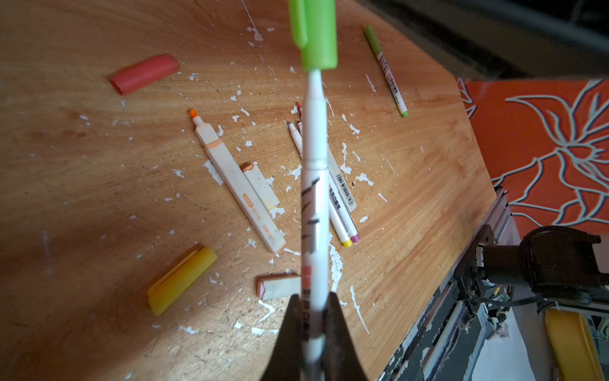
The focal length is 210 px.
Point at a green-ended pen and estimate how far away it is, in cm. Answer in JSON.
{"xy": [387, 70], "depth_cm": 33.5}
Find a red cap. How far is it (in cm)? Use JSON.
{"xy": [145, 74], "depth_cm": 14.4}
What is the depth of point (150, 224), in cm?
13.6
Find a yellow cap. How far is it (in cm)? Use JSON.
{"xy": [181, 280], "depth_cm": 13.3}
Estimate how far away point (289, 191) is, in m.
0.200
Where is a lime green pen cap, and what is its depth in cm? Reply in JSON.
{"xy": [316, 32], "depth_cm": 6.4}
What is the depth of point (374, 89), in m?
0.316
